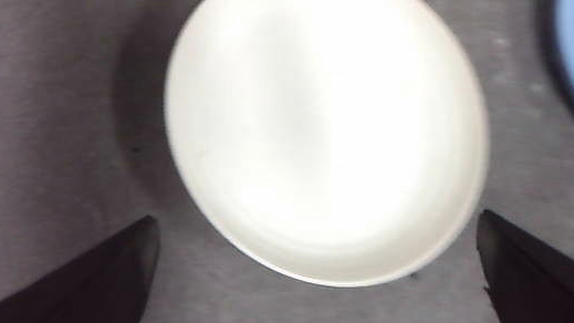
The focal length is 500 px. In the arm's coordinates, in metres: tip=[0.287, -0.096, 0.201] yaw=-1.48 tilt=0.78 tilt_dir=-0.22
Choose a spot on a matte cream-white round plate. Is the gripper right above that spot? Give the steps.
Matte cream-white round plate: pixel (327, 118)
Going straight down, the gripper lands at: (231, 271)
Offset right in the image: about 0.055 m
Offset up in the image: about 0.093 m
Image right, in the arm's axes = (cos(yaw), sin(yaw)) = (cos(-1.48), sin(-1.48)) = (0.091, -0.996)
Image up, in the arm's axes = (-sin(yaw), cos(yaw)) = (0.996, 0.091)
Move = offset right * image right + offset up * image up = 0.055 * (0.091, -0.996) + 0.093 * (0.996, 0.091) = (0.098, -0.046) m
New position = tip + move = (0.287, -0.096) + (0.098, -0.046) = (0.385, -0.142) m
Length of the move = sqrt(0.098^2 + (-0.046)^2) = 0.108 m
Lined up (within 0.02 m)? 0.108 >= 0.02, so no
